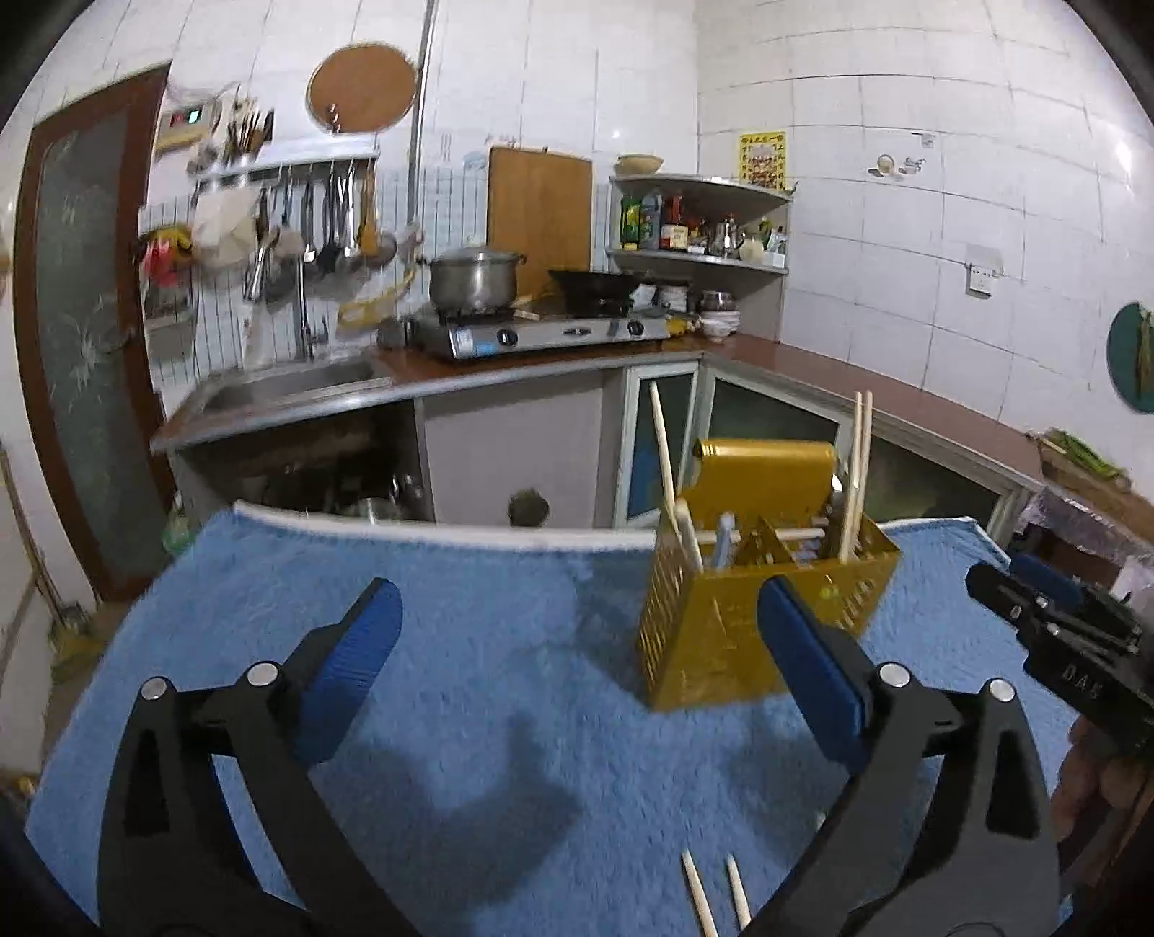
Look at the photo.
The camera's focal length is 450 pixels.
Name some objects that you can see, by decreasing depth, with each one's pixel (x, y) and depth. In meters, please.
yellow bowl: [627, 163]; 1.483 m
rectangular wooden cutting board: [539, 208]; 1.435 m
metal ladle: [353, 257]; 1.067 m
silver cooking pot: [467, 280]; 1.059 m
silver gas stove: [501, 332]; 1.044 m
metal sink: [272, 385]; 0.904 m
yellow utensil holder: [700, 643]; 0.234 m

